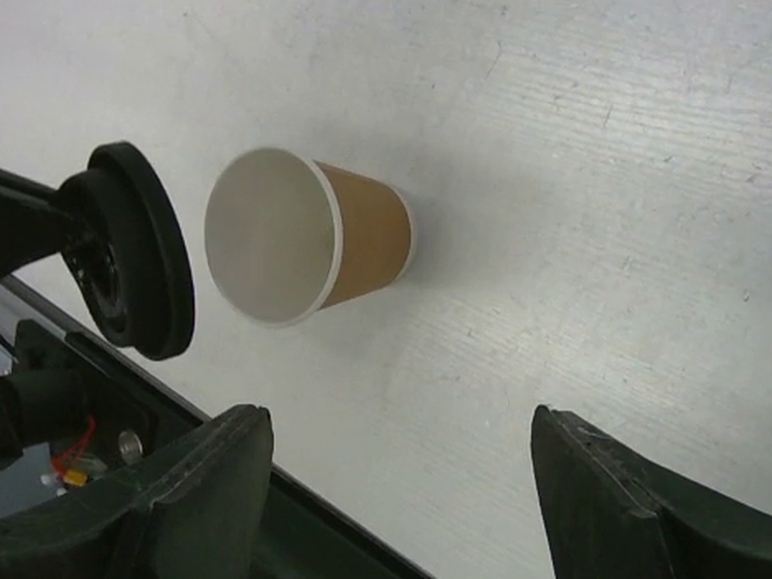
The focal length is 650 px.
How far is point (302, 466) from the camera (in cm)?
44.2
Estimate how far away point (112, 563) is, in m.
0.070
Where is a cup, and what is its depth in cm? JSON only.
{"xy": [304, 235], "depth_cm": 34.7}
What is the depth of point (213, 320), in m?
0.473
